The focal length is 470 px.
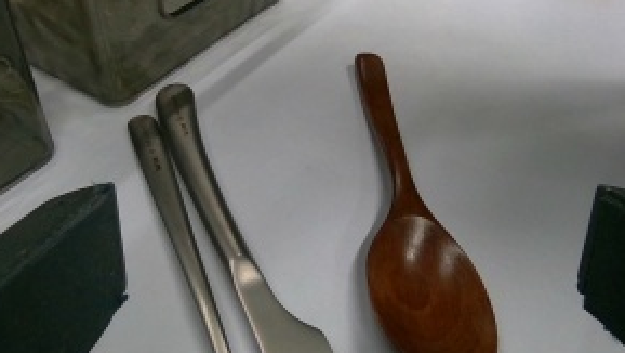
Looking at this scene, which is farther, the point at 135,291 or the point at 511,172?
the point at 511,172

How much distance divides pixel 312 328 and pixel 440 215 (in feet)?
0.253

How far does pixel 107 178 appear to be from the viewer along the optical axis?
19.0 centimetres

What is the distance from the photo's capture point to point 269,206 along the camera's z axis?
191mm

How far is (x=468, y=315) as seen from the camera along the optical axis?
0.155 metres

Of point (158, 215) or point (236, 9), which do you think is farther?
point (236, 9)

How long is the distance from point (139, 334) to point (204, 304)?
2.2 cm

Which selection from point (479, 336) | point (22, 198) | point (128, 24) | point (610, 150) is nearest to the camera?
point (479, 336)

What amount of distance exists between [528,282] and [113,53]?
0.637ft

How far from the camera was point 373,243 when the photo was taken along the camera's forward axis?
17.3 cm

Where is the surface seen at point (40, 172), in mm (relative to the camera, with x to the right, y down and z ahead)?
(-110, -2, 188)

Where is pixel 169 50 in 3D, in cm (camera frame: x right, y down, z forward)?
(-7.1, -6.2, 23.0)

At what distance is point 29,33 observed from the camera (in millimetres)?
212

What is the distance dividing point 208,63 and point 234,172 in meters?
0.080

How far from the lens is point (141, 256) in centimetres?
16.7

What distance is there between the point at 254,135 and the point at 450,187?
0.305 ft

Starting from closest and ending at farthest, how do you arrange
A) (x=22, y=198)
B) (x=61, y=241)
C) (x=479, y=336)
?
1. (x=61, y=241)
2. (x=479, y=336)
3. (x=22, y=198)

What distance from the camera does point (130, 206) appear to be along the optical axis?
0.182 m

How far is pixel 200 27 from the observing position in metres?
0.242

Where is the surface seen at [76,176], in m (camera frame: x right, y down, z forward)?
(-0.095, 0.000, 0.188)

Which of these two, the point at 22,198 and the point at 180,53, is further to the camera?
the point at 180,53

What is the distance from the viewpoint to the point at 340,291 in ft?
0.554

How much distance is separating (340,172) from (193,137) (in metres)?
0.067
